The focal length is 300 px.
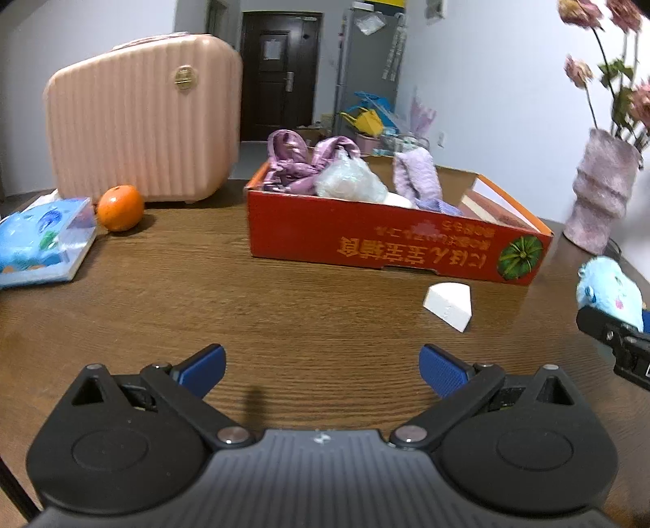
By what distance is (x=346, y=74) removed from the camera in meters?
2.410

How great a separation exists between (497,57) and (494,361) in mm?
1439

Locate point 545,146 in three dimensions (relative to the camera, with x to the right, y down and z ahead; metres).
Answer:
(0.776, -0.441, 0.786)

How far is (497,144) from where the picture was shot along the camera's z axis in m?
1.088

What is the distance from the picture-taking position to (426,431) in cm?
6.0

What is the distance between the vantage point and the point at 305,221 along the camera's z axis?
0.902 feet

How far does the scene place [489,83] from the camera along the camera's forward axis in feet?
3.501

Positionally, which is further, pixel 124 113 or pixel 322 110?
pixel 322 110

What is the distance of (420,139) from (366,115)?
713 mm

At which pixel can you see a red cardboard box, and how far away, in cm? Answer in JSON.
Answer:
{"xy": [386, 240], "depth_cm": 28.2}

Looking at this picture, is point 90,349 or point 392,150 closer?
point 90,349

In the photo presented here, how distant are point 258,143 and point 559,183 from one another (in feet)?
13.986

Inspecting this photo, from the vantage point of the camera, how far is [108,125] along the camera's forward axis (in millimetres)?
300

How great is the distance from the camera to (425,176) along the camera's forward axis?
1.330 feet

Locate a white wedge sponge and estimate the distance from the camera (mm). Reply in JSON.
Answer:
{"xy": [449, 303], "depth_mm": 240}

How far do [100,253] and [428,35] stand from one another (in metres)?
2.448

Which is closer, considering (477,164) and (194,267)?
(194,267)

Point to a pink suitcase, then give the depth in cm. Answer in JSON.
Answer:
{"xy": [142, 118], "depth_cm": 30.6}

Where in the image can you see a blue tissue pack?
[41, 243]

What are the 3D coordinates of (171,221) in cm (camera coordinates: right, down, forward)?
(-19.8, -6.6, 35.7)

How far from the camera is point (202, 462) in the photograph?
48mm
